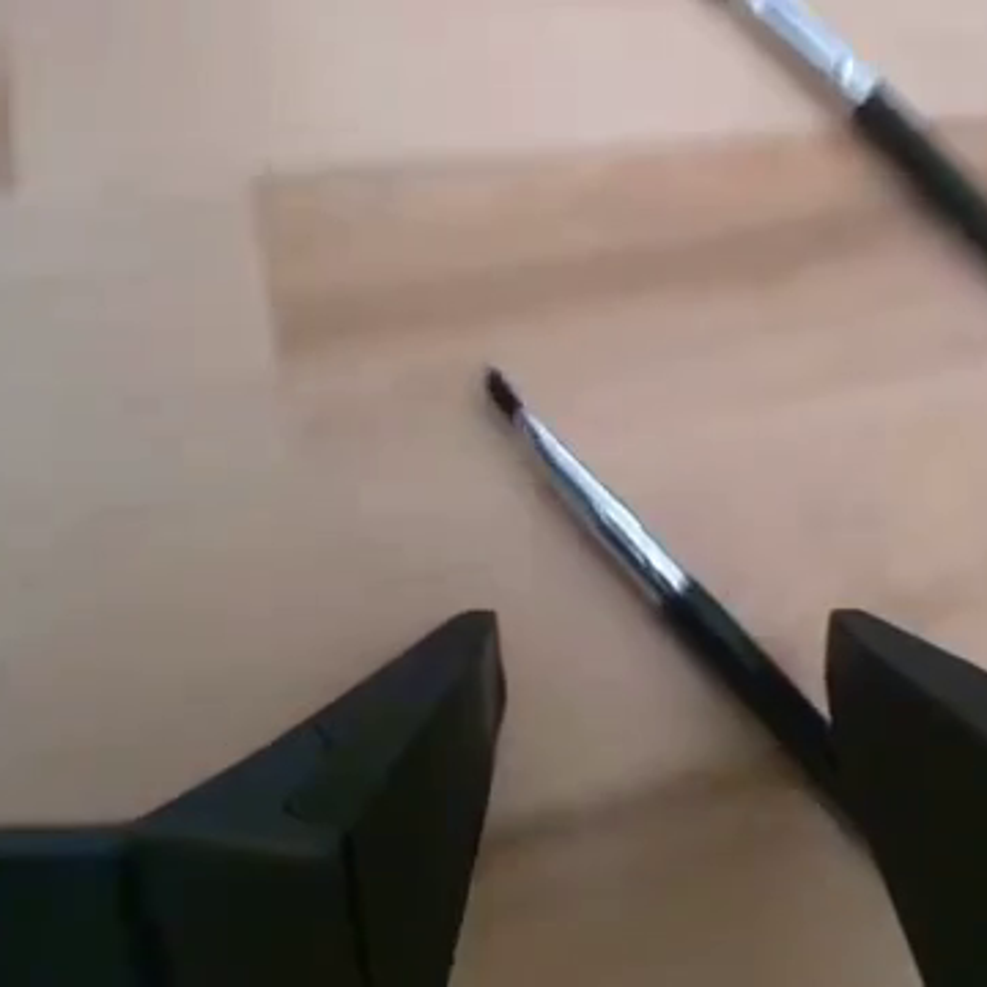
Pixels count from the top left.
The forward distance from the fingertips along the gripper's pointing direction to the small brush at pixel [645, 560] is 13 mm.
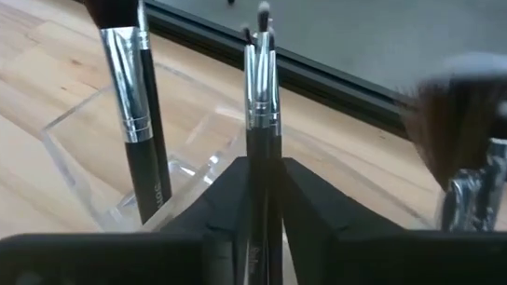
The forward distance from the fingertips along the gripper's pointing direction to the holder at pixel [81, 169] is 71 mm.
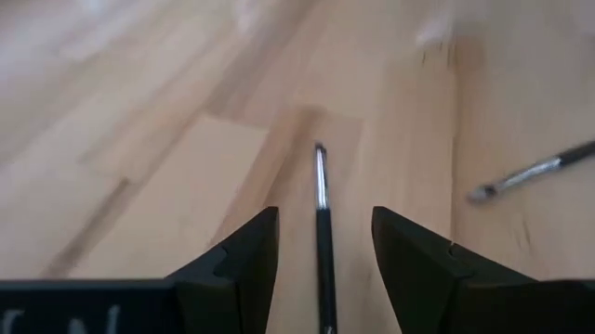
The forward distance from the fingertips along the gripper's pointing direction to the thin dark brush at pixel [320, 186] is 32 mm.
